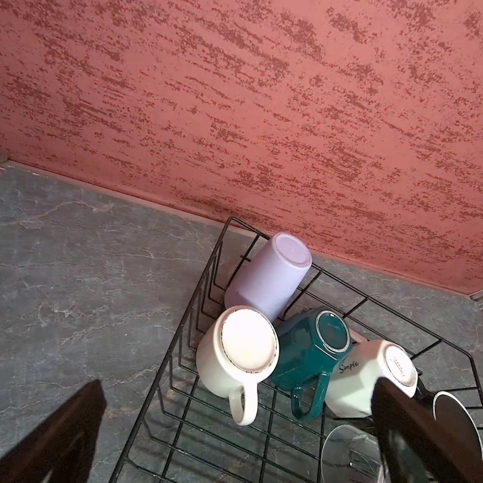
1. Looking at this photo, which direction (right or left) should the gripper shift to line up with the lavender tumbler?
Right.
2. Estimate from the photo: is the teal cup within 10cm of the gripper's fingertips in a straight line? Yes or no?
No.
